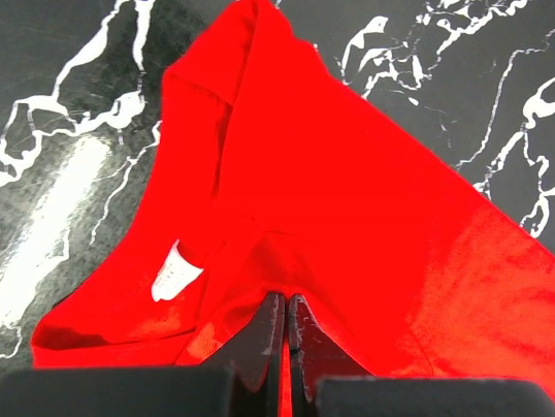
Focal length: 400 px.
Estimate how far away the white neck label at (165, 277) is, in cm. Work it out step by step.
Real size ≈ 2.4 cm
Endpoints: (151, 290), (186, 260)
Apparent size = √((186 - 151)² + (290 - 260)²) = 46 px
Depth = focal length · real size / apparent size = 400 · 2.4 / 46 = 20.9 cm
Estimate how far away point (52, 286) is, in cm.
20.9
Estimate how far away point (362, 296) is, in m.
0.250
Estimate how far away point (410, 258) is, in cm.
24.8
